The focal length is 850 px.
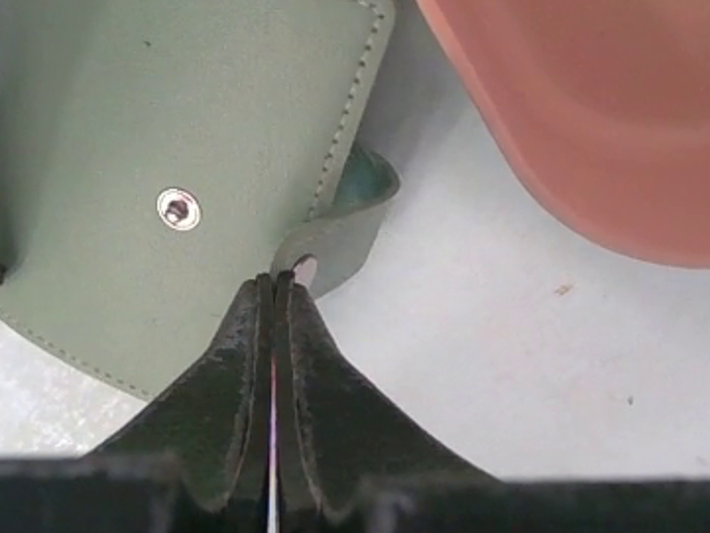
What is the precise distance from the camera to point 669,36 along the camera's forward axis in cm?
16.1

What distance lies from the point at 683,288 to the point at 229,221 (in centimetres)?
10.4

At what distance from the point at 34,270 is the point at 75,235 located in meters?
0.016

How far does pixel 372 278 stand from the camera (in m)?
0.199

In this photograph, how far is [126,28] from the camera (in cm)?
14.3

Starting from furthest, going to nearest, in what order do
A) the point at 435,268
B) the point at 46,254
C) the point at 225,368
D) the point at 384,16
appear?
the point at 435,268
the point at 46,254
the point at 384,16
the point at 225,368

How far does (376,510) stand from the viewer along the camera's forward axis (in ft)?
0.110

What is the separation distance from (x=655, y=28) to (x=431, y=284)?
0.239 ft

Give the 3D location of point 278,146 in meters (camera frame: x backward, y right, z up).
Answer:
(-0.144, -0.013, 0.021)

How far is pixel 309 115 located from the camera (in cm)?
13.9

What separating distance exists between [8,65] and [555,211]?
0.105 metres

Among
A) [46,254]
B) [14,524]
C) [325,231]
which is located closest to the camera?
[14,524]

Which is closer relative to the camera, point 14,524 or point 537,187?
point 14,524

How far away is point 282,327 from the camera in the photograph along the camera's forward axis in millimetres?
119

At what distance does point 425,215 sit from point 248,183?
5.3 centimetres

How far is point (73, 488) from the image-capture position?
0.032m

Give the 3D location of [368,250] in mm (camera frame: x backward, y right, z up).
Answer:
(-177, 2, 4)

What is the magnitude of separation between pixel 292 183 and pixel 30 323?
0.076 metres

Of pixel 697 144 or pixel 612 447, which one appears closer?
pixel 697 144

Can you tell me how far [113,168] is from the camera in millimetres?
157

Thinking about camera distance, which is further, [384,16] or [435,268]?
[435,268]

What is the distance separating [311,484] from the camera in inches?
2.71

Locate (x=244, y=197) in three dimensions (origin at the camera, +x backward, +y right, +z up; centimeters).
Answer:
(-15.0, -2.0, 1.2)
